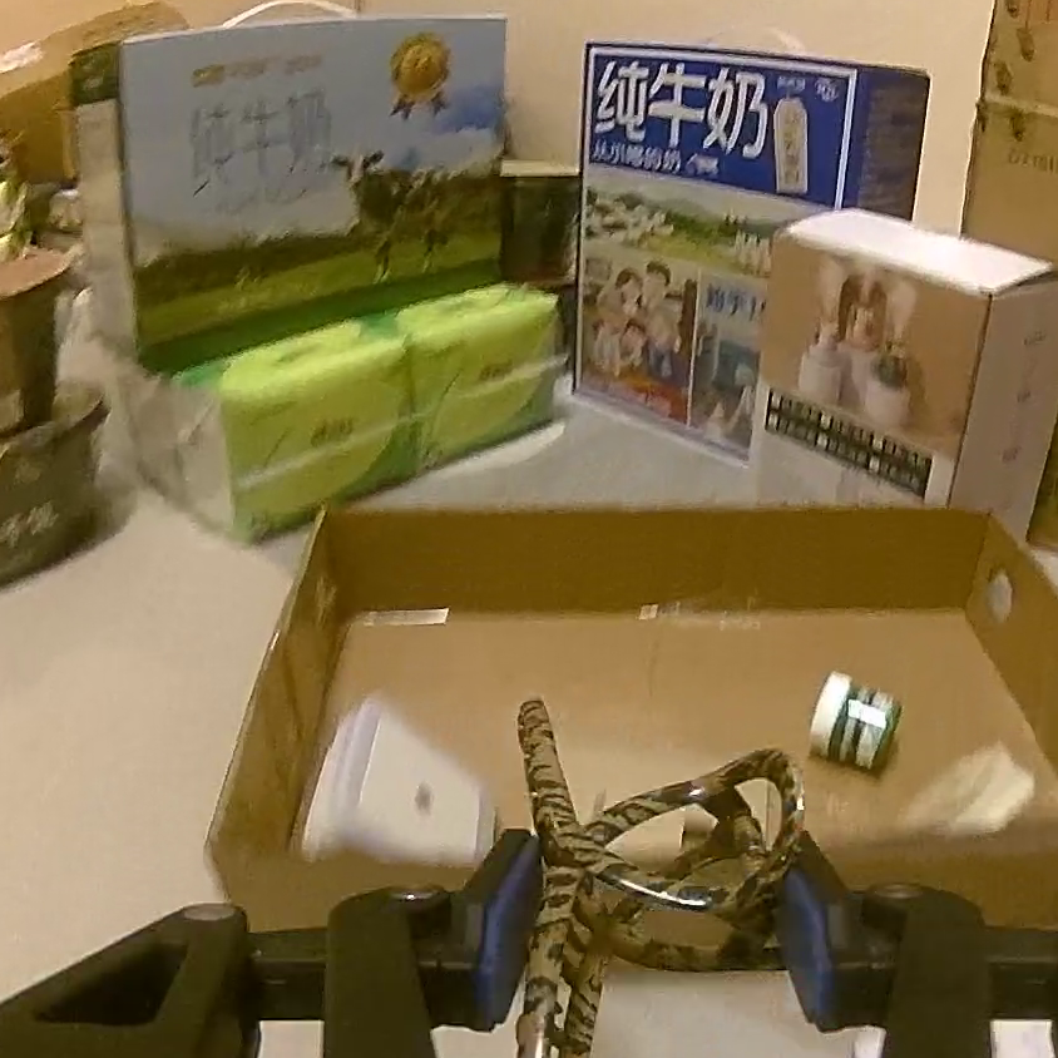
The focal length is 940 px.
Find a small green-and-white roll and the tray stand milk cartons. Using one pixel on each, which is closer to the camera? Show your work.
Small green-and-white roll: at (858, 720), depth ≈ 37.9 cm
Tray stand milk cartons: at (310, 181), depth ≈ 49.4 cm
Comparison: 37.9 < 49.4
Closer to the camera: small green-and-white roll
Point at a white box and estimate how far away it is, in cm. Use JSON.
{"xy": [918, 369], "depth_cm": 43.8}
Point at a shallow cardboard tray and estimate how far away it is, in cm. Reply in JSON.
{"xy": [673, 563], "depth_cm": 45.7}
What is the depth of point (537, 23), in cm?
132.9
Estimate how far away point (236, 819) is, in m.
0.27
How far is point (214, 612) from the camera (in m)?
0.46
